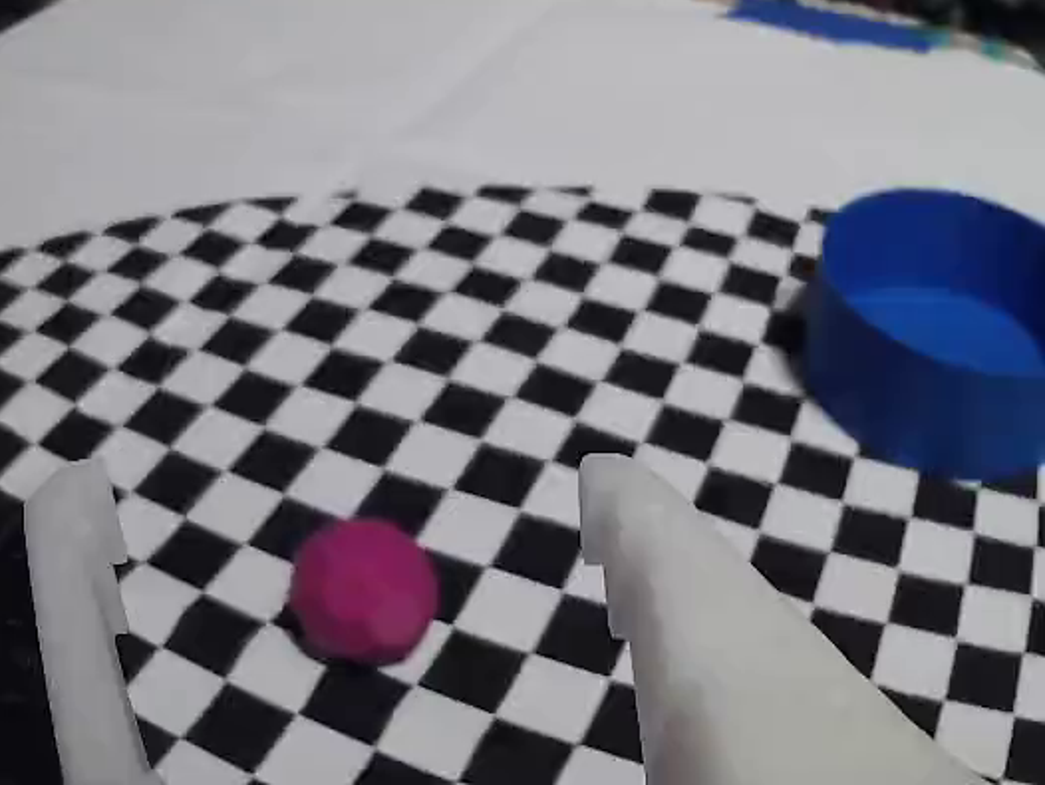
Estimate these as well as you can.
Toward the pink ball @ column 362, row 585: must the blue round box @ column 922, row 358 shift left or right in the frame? left
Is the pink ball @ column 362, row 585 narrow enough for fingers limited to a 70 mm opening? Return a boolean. true
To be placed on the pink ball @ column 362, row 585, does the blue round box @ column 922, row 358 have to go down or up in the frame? down
